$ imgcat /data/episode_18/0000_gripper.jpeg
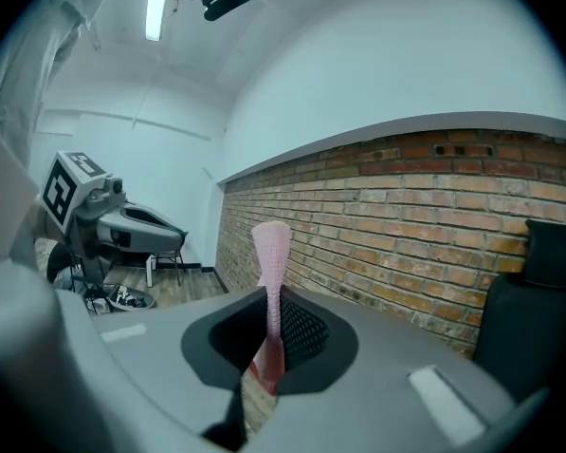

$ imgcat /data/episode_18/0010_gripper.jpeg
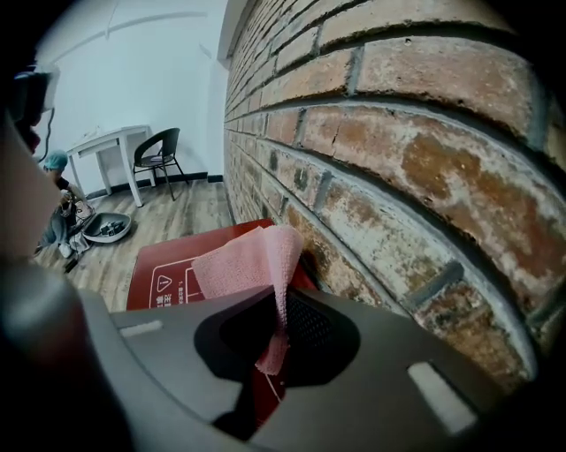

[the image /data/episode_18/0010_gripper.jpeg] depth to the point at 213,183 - 1.53 meters
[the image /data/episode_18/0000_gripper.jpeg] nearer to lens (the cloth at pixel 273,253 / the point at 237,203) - the cloth at pixel 273,253
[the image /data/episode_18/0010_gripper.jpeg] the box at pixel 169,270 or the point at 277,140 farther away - the point at 277,140
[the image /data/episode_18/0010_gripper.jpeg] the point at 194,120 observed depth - 1.12 meters
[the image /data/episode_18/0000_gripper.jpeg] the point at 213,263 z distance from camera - 2.17 meters
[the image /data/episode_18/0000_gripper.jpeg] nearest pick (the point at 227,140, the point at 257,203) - the point at 257,203
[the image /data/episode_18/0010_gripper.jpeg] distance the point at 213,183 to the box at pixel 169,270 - 1.69 meters
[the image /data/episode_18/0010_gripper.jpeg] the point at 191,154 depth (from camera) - 1.35 meters
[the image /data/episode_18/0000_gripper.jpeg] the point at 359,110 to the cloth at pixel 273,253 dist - 0.63 meters
